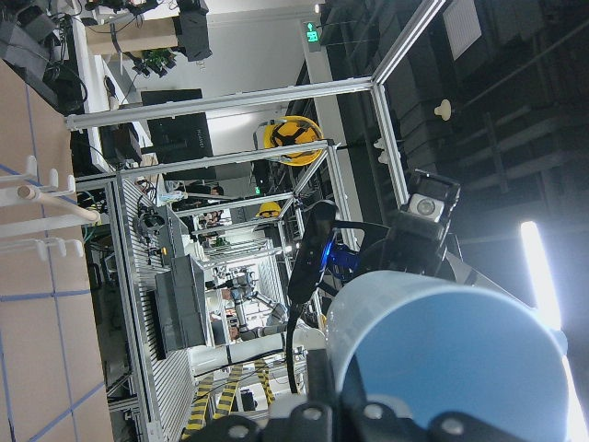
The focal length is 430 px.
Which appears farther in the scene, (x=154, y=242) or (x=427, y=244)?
(x=154, y=242)

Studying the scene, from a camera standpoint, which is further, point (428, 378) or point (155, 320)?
point (155, 320)

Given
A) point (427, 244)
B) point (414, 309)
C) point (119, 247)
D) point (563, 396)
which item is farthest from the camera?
point (119, 247)

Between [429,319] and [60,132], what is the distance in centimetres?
117.9

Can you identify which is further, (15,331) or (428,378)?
(15,331)

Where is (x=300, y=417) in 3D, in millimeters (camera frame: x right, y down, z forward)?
(1, 51, 111)

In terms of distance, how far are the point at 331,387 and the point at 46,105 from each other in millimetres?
1161

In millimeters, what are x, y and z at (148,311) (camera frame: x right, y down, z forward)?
(-630, 378, 1811)

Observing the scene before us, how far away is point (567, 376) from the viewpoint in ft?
0.49

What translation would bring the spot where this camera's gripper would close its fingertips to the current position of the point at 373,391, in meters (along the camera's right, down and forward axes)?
(0.022, 0.019, 0.034)

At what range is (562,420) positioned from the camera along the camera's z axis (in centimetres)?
14.8

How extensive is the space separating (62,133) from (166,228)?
1.04 meters

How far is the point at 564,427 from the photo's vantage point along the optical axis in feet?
0.48

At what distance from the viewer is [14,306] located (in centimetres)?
72.9

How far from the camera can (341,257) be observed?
1.128 ft

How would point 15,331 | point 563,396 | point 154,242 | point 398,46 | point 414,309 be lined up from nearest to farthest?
1. point 563,396
2. point 414,309
3. point 15,331
4. point 398,46
5. point 154,242

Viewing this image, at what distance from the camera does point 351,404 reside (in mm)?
120

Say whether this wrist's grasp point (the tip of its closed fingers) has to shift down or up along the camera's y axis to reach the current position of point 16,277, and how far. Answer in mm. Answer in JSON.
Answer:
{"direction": "down", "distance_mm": 40}

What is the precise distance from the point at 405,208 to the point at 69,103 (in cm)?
118.2

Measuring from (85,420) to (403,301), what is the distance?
1028 mm

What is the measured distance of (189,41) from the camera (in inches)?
79.56

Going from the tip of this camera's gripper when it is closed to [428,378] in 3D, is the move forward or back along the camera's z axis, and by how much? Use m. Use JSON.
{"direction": "forward", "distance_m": 0.030}

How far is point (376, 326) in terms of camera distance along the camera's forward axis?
193 millimetres

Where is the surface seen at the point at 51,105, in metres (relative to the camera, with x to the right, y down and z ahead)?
(-0.629, -0.301, 1.094)

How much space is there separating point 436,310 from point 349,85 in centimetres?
119.0

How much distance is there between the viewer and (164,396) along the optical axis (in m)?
1.79

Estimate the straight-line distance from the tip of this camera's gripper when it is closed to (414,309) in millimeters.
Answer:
52
